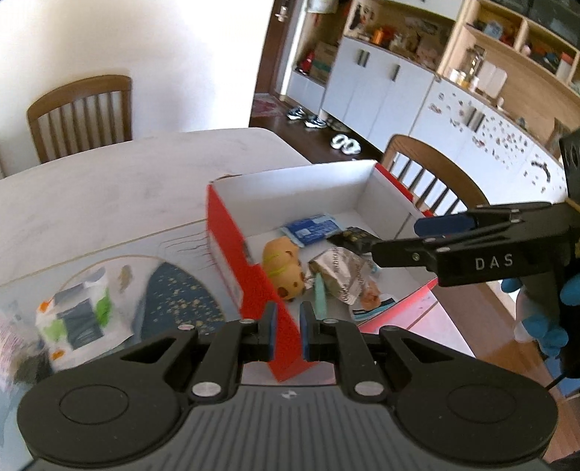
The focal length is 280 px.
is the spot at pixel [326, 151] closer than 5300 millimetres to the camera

Yes.

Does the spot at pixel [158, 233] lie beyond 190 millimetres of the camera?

Yes.

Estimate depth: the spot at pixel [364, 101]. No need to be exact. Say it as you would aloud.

Two thousand ninety-seven millimetres.

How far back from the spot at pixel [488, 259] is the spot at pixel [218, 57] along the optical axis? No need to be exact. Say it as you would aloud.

Nine hundred fourteen millimetres.

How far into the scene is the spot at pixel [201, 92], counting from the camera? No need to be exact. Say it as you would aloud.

One thousand one hundred nine millimetres.

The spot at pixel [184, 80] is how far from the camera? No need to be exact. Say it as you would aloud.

One thousand eighteen millimetres.

